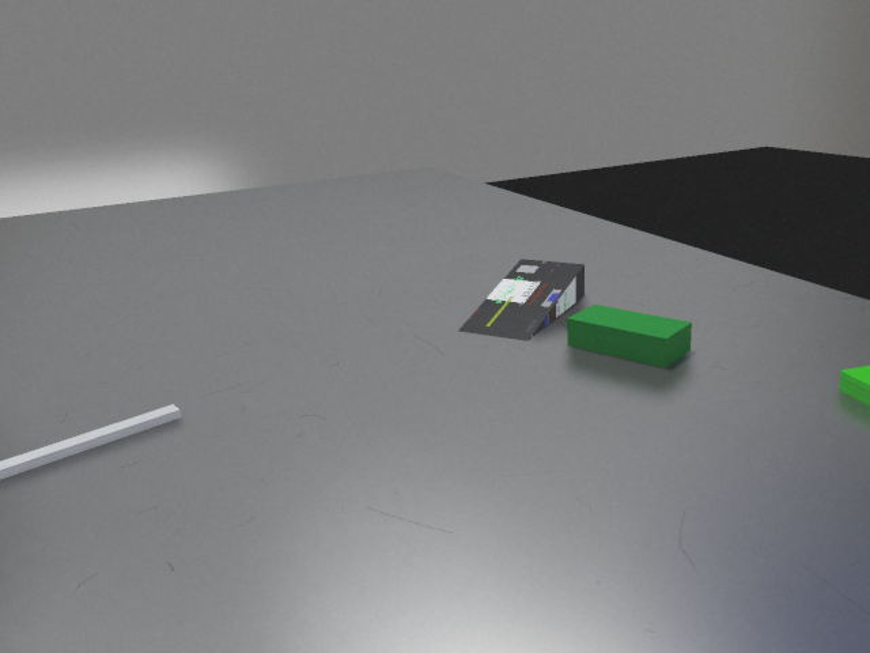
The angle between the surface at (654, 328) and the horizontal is 1°.
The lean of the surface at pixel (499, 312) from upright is 77°.
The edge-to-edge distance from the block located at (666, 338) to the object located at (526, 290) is 0.026 meters.
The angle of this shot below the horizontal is 20°.
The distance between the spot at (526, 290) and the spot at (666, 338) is 0.137 meters.
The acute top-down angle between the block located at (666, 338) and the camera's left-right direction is 42°.
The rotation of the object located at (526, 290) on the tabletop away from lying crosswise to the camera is 59°.
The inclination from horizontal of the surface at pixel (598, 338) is 90°.
